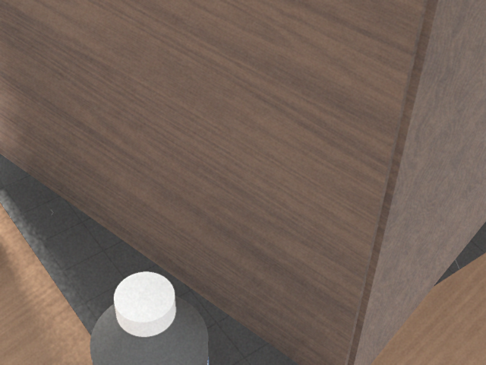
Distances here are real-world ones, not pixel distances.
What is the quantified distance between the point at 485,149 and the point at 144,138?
20.5 centimetres

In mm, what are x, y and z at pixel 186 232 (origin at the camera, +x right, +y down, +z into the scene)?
(-36, 32, 536)

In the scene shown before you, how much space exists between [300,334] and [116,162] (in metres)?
0.161

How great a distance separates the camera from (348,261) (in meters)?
0.438

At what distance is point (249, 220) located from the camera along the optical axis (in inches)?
18.83

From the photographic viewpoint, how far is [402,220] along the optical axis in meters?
0.425

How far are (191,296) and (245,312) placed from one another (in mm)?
47

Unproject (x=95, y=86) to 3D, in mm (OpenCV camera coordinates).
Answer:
(-89, -58, 504)

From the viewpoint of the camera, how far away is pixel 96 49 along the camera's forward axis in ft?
1.570

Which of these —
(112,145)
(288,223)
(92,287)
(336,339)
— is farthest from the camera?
(92,287)

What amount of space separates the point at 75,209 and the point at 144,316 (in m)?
0.237

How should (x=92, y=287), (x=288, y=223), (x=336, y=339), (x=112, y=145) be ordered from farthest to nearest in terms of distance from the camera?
(x=92, y=287)
(x=112, y=145)
(x=336, y=339)
(x=288, y=223)

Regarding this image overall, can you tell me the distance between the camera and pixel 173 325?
1.387 ft

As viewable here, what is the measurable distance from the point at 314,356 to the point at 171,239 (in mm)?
120

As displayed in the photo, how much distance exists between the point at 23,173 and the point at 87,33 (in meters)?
0.207

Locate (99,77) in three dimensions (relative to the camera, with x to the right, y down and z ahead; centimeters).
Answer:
(-8.5, -6.2, 49.4)

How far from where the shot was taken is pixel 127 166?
53.6 cm

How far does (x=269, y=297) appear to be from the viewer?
1.688 ft

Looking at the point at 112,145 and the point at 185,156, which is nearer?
the point at 185,156

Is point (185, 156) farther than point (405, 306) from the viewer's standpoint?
No

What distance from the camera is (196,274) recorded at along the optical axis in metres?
0.561

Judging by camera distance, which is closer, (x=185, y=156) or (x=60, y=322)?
(x=185, y=156)

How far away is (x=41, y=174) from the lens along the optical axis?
2.078ft
